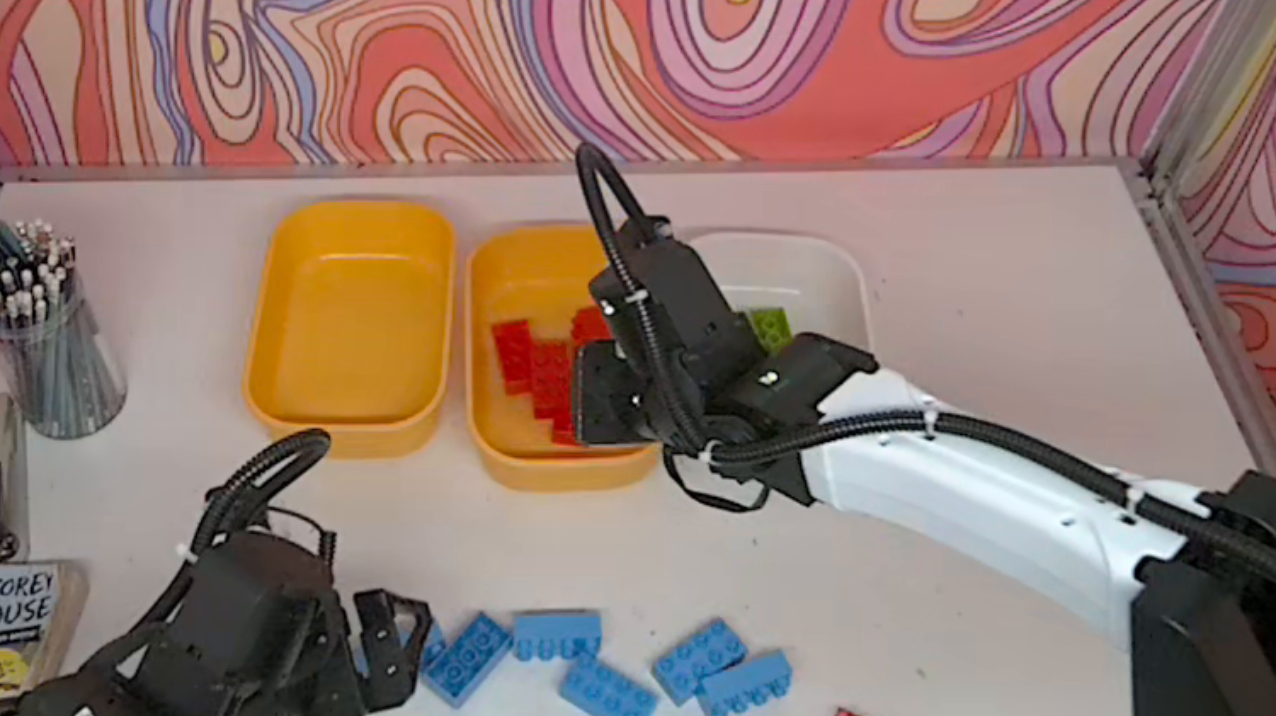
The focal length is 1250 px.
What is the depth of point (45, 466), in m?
1.03
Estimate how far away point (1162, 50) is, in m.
1.20
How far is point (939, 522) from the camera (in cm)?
58.1
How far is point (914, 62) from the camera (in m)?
1.20
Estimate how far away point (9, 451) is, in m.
1.01
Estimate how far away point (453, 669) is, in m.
0.89
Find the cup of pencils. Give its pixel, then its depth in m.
(19, 284), 0.915 m
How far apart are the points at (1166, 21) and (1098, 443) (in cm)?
42.1
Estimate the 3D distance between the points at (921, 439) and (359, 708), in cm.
34.4
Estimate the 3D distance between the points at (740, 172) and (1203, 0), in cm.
45.0
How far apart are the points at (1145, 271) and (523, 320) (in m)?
0.61
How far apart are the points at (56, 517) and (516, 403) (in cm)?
38.2
